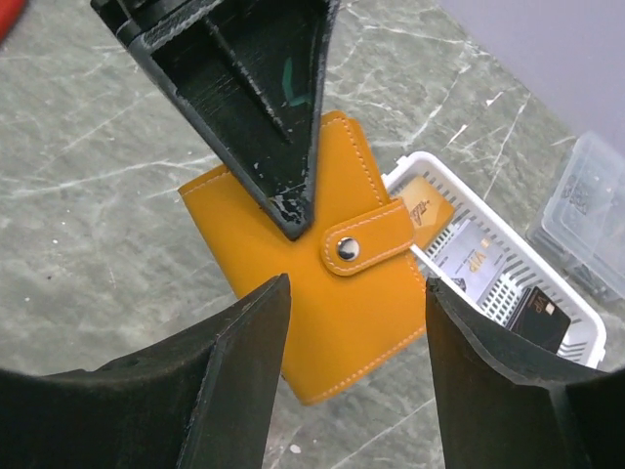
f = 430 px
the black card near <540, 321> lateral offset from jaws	right: 0.180 m
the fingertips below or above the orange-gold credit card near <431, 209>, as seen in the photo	below
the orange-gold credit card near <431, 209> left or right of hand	right
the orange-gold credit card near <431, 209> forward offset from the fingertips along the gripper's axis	0.221 m
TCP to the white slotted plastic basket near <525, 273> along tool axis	0.176 m
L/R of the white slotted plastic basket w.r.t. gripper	right
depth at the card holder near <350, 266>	0.177 m
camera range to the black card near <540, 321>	0.435 m
